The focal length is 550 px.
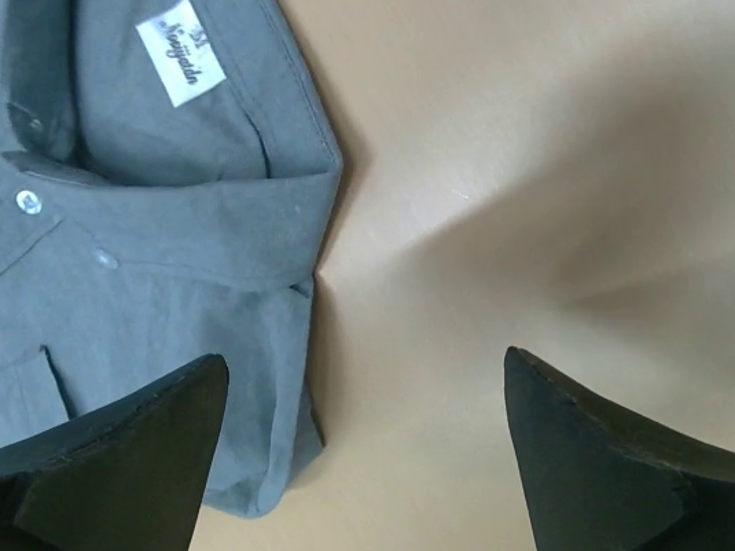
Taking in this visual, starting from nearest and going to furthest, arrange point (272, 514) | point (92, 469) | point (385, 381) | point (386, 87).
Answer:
point (92, 469), point (386, 87), point (385, 381), point (272, 514)

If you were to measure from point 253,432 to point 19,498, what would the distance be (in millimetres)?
155

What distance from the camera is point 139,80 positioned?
213mm

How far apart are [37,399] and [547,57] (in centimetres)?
28.2

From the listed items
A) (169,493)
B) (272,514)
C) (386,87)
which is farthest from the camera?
(272,514)

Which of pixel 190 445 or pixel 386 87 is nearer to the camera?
pixel 190 445

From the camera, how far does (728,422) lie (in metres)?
0.14

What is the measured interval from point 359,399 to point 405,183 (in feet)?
0.29

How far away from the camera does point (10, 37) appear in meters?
0.20

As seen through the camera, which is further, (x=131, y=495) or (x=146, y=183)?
(x=146, y=183)

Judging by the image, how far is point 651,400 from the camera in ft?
0.51

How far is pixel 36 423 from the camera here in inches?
11.15

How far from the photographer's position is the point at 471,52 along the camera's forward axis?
0.15 meters

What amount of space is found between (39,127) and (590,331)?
0.22 metres

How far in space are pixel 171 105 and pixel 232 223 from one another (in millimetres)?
57

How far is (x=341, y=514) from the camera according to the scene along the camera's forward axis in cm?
24.3

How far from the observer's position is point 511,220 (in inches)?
6.33

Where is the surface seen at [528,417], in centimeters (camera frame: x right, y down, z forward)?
(3.8, 3.3, 12.5)

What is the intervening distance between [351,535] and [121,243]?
0.16m

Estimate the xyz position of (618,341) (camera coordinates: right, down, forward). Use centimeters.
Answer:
(7.3, 1.9, 15.4)

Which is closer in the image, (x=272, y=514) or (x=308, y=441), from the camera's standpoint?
(x=308, y=441)

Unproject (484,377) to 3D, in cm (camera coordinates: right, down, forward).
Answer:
(3.9, 3.4, 18.2)

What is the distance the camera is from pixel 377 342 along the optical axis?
201mm
